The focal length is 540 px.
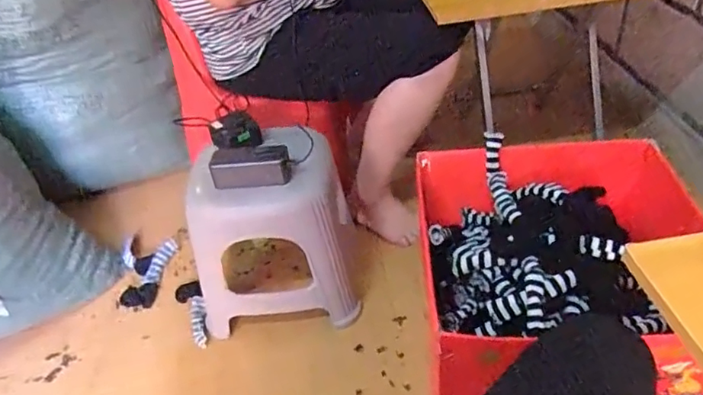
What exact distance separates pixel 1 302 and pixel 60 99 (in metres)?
0.604

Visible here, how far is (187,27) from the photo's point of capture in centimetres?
118.9

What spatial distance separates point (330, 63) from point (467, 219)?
50.0 cm

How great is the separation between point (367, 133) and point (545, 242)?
584 mm

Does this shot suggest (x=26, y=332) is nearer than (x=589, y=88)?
Yes

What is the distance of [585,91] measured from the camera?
145.5cm

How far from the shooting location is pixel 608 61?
1640 millimetres

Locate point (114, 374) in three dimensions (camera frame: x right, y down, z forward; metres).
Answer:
(-0.471, 0.353, 1.080)

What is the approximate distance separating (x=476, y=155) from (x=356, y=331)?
43.1cm

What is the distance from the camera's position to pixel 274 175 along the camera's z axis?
3.118 feet

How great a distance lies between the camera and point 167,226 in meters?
1.415

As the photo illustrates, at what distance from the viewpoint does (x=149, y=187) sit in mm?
1548

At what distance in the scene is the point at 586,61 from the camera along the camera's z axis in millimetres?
1438

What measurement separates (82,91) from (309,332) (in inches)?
35.81

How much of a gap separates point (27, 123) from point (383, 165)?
0.967m

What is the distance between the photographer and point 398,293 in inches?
44.66

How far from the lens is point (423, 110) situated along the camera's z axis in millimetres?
1174

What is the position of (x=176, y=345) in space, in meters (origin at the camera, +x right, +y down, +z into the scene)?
(-0.361, 0.305, 1.121)

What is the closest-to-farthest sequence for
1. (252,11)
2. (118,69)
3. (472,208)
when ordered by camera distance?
(472,208)
(252,11)
(118,69)

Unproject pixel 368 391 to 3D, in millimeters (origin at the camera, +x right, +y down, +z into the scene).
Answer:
(30, 345, 964)

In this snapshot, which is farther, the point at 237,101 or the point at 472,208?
the point at 237,101

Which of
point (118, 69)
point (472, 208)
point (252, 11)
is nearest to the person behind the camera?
point (472, 208)

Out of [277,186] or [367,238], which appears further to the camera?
[367,238]
